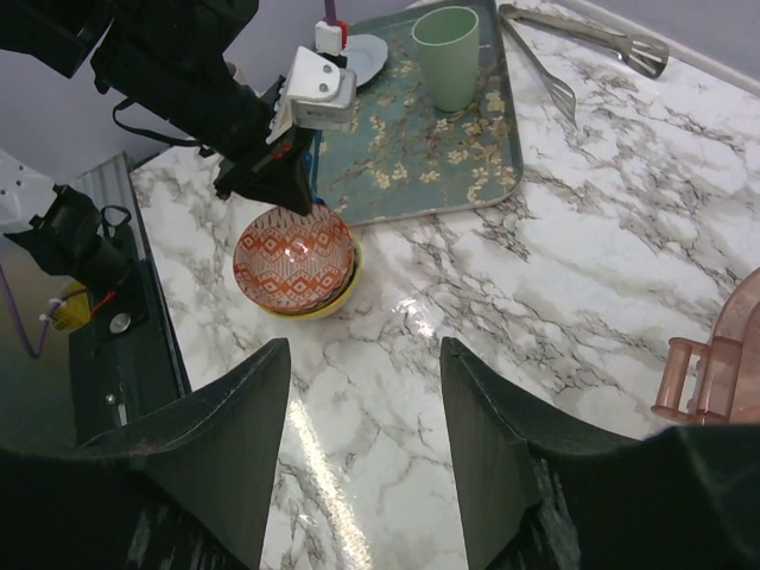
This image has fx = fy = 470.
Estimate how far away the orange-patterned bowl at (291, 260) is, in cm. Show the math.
Actual size ≈ 12.3 cm
Edge pixels: (232, 263), (353, 255)
Apparent size = sqrt((353 - 232)^2 + (263 - 255)^2) = 121 px
Depth = focal length * actual size / apparent size = 470 * 12.3 / 121 = 47.8 cm
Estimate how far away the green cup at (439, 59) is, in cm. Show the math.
Actual size ≈ 7.1 cm
Edge pixels: (418, 61), (478, 57)
Apparent size = sqrt((478 - 418)^2 + (61 - 57)^2) = 60 px
Depth = focal length * actual size / apparent size = 470 * 7.1 / 60 = 55.6 cm
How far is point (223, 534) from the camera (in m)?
0.09
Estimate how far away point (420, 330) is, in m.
0.47
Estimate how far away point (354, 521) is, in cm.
39.4
